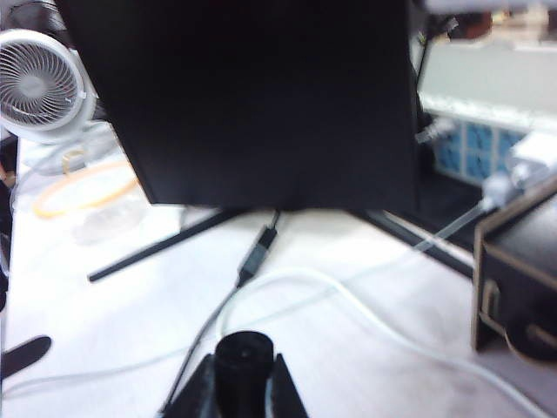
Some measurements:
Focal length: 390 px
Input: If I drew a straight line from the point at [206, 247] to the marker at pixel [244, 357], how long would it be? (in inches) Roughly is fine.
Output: Approximately 17 in.
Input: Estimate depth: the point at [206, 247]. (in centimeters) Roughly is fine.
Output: It's 52 cm away.
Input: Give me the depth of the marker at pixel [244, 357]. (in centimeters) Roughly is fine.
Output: That's 9 cm.
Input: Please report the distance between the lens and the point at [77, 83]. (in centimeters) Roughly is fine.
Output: Approximately 90 cm.
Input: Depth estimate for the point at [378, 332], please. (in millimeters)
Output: The camera is 348 mm from the point at [378, 332].
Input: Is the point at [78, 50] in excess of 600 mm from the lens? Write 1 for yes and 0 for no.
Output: 0
